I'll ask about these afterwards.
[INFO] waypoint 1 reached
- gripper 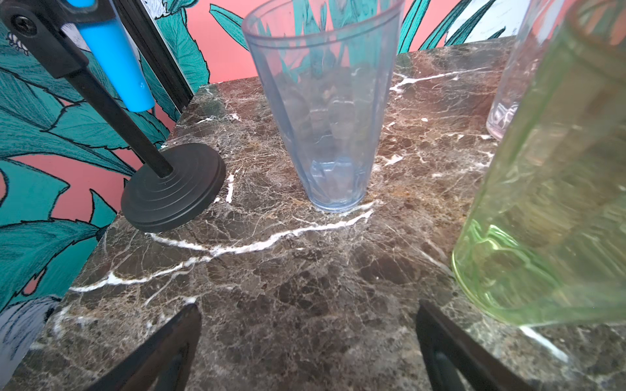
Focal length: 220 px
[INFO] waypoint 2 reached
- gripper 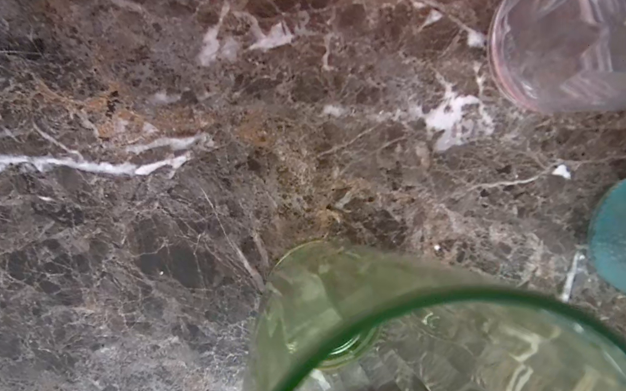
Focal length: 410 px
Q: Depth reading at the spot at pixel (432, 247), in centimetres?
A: ~22 cm
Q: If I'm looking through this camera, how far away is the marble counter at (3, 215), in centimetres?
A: ~18 cm
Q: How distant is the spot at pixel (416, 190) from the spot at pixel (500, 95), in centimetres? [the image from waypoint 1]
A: ~11 cm
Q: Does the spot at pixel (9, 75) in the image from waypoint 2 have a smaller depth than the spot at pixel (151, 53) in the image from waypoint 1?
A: yep
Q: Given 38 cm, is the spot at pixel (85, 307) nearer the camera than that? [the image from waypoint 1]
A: yep
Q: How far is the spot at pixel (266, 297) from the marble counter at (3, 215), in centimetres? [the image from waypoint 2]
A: ~13 cm
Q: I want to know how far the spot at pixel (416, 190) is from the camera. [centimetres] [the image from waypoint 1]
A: ~20 cm
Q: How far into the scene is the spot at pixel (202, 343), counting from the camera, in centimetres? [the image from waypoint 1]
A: ~15 cm
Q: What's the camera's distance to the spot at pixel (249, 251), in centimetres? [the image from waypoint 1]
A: ~19 cm
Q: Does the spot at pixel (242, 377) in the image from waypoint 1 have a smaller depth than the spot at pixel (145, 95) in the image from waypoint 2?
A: yep
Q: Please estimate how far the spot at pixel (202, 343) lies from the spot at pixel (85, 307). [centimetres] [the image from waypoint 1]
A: ~12 cm
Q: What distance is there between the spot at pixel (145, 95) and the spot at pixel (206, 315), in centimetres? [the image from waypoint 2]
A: ~10 cm
